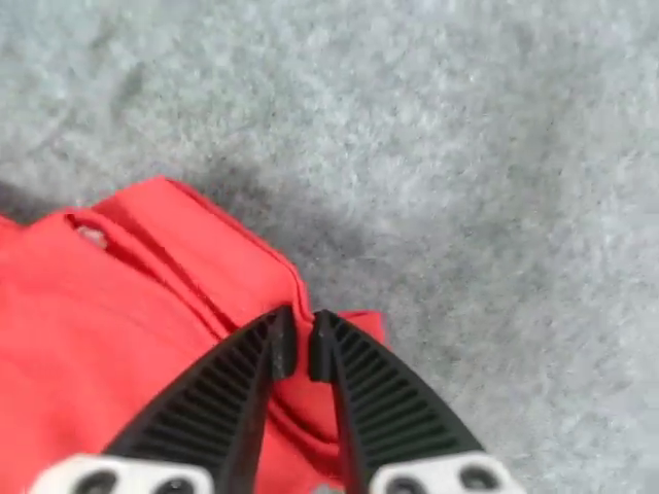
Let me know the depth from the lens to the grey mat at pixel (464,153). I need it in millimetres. ~173mm.
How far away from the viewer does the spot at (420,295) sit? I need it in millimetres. ~183mm.
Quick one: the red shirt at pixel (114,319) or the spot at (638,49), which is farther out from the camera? The spot at (638,49).
